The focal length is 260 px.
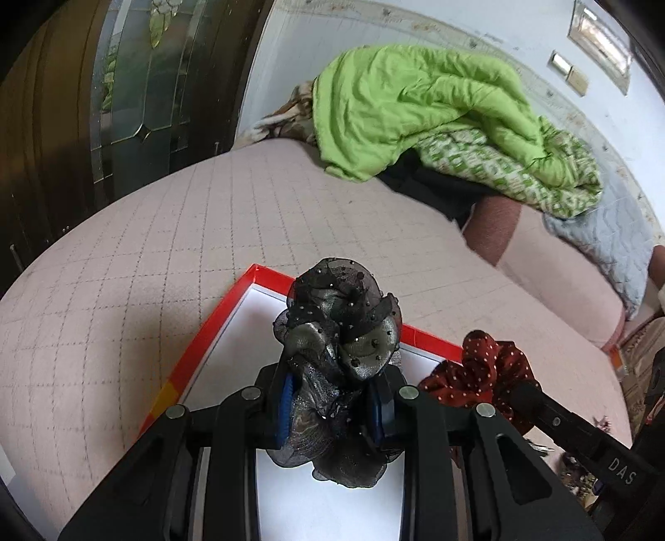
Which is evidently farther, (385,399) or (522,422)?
(522,422)

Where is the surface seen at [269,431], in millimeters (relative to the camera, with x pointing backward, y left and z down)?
(-64, 18, 45)

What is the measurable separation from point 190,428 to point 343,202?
1.340 ft

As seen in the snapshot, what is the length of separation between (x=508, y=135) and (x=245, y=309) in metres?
0.66

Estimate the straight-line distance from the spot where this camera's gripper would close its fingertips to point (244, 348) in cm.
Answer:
8.4

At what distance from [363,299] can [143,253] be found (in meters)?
0.24

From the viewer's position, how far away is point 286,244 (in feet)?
0.98

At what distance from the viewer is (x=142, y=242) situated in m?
0.22

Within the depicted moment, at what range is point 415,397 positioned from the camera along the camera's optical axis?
74 millimetres

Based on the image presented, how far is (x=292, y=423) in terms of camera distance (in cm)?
8.0

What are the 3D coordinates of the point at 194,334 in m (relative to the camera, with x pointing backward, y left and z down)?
(-0.177, 0.107, 0.043)

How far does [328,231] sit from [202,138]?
2.291 ft

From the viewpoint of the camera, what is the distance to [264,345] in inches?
7.47

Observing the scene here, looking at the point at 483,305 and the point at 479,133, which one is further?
the point at 479,133

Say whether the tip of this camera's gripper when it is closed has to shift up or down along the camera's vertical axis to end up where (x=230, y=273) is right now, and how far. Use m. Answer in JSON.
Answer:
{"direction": "up", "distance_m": 0.040}

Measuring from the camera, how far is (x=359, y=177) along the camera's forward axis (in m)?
0.49

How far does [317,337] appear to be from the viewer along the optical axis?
8.8 cm

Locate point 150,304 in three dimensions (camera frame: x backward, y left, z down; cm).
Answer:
(-17.8, 15.3, 2.2)

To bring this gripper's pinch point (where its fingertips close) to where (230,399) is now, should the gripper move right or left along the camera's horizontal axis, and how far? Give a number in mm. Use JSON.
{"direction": "left", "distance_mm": 32}

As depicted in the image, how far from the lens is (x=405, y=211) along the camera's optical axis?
479 millimetres

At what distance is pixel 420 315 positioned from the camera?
29.0 centimetres

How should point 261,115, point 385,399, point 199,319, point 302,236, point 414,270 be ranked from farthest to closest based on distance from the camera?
point 261,115 → point 414,270 → point 302,236 → point 199,319 → point 385,399

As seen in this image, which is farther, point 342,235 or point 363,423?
point 342,235

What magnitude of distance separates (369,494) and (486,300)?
1.210ft

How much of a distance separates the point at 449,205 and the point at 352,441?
60.7 centimetres

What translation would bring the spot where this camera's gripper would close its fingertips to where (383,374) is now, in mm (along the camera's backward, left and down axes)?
(42, -20, 0)

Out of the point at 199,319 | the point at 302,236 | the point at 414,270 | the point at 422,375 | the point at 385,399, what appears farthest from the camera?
the point at 414,270
